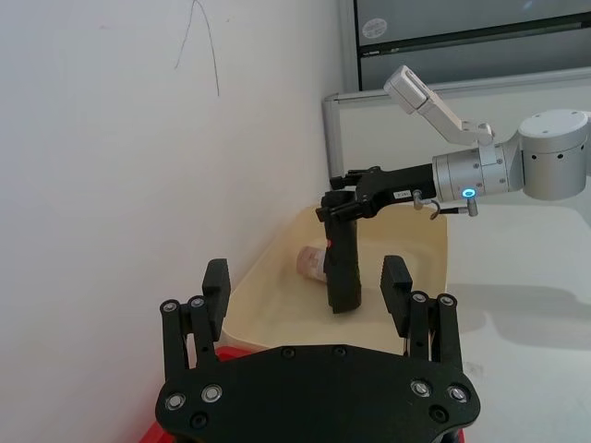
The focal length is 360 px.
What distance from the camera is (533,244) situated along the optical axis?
61.5 cm

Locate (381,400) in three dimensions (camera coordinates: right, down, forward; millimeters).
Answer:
(27, 55, 111)

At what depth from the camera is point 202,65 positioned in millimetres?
410

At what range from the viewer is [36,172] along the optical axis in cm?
24.0

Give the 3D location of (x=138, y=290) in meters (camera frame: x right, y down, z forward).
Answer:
(-0.144, 0.062, 0.335)

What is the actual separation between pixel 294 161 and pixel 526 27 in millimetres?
824

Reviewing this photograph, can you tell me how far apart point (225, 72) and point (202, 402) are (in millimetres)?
430

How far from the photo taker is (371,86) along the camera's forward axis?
47.21 inches

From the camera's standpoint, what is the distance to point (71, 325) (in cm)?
27.1

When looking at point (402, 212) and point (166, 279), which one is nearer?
point (166, 279)

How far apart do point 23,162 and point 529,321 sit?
54.6 cm

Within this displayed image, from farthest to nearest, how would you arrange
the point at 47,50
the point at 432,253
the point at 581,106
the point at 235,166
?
the point at 581,106 > the point at 432,253 > the point at 235,166 > the point at 47,50

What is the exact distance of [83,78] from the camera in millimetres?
269

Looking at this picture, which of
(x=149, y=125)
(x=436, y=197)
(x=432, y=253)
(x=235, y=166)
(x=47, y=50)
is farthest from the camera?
(x=432, y=253)

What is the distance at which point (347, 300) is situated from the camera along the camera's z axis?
493 millimetres

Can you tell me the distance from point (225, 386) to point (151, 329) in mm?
269

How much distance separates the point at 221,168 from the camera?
0.460 m

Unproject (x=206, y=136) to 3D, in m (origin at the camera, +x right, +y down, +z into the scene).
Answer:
(-0.103, -0.102, 0.426)

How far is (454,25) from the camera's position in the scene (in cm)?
104.9

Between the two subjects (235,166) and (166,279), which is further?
(235,166)

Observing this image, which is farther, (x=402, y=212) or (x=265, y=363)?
(x=402, y=212)

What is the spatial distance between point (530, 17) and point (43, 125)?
1213 millimetres

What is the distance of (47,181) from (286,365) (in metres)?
0.222
